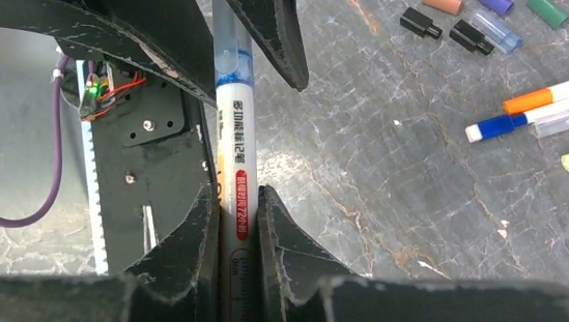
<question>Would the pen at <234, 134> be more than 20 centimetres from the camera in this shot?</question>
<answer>nope</answer>
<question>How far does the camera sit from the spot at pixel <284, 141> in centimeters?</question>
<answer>38.8 centimetres</answer>
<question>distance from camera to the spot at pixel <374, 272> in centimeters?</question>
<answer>35.4 centimetres</answer>
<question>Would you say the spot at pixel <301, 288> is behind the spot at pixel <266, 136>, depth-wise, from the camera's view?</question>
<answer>nope</answer>
